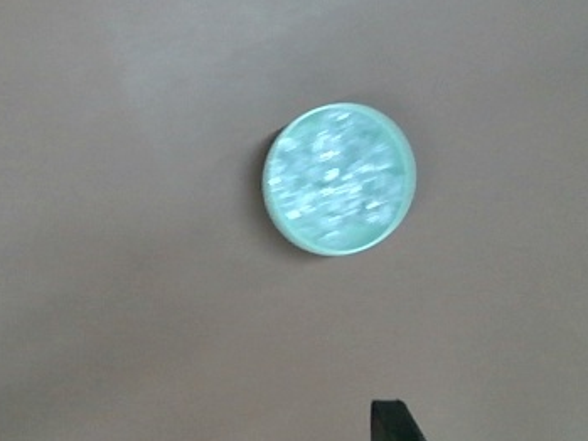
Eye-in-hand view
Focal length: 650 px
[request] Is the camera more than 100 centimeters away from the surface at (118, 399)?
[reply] no
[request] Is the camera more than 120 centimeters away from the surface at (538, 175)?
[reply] no
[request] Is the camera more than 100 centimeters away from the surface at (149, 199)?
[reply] no
